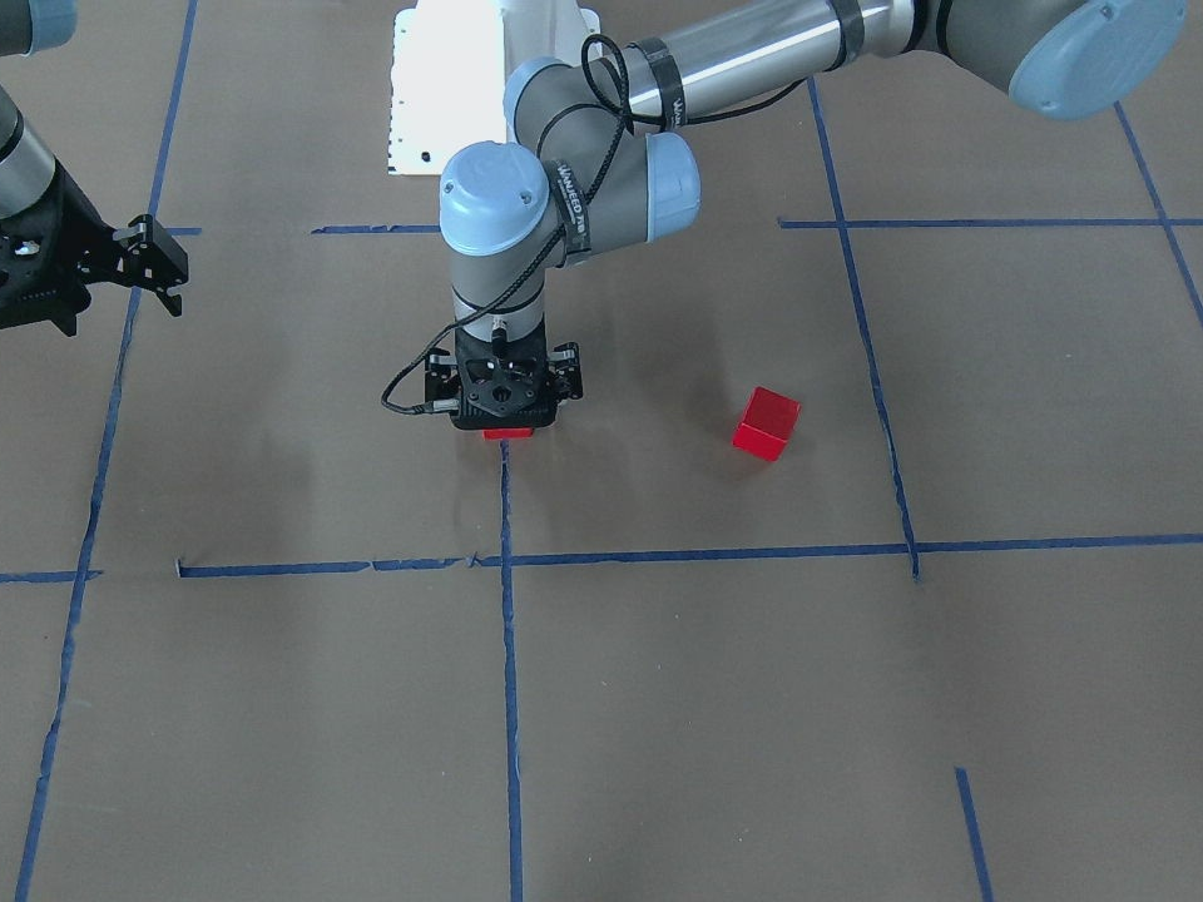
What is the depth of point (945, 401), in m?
0.929
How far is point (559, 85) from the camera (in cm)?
71.0
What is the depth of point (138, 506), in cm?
84.4
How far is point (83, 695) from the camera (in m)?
0.772
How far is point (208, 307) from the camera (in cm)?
93.4
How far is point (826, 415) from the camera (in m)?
0.919
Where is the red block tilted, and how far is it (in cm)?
(765, 430), 84.9 cm
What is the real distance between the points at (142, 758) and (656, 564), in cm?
49.0
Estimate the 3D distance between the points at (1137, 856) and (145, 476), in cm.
97.3
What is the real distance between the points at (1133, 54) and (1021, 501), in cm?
41.9
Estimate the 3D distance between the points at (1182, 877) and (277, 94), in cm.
124.6
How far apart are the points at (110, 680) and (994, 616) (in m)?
0.826
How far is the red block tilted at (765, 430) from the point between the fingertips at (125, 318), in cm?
59.4
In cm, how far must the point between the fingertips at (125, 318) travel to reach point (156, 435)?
16.1
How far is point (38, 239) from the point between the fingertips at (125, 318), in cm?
17.0
